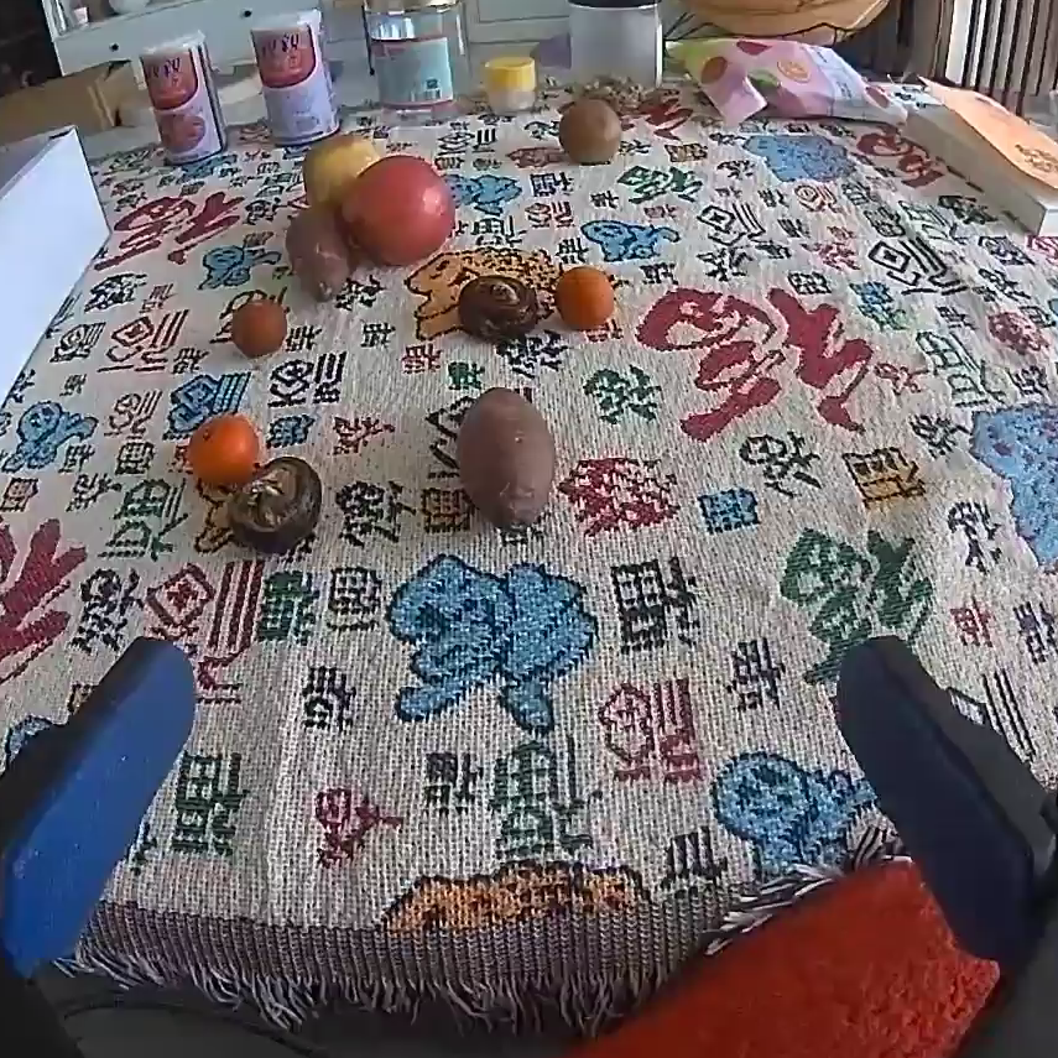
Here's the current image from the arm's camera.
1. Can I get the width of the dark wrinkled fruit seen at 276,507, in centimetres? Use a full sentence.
The real-world width of the dark wrinkled fruit seen at 276,507 is close to 4.2 cm.
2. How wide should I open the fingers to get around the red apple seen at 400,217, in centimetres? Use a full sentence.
The width across the red apple seen at 400,217 works out to 6.4 cm.
